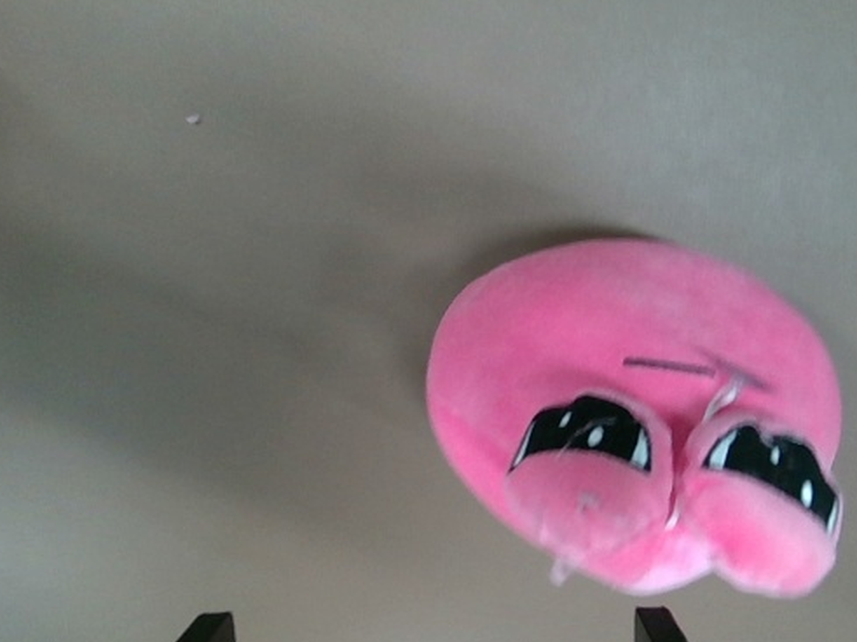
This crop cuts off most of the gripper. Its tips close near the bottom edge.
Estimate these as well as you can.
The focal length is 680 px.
Q: Is the gripper pointing at the toy at (634, 400) tightly enough, meaning within 40 mm?
A: no
Q: tcp to the toy at (634, 400) along the approach axis, how far
Measure in millimeters.
A: 80 mm
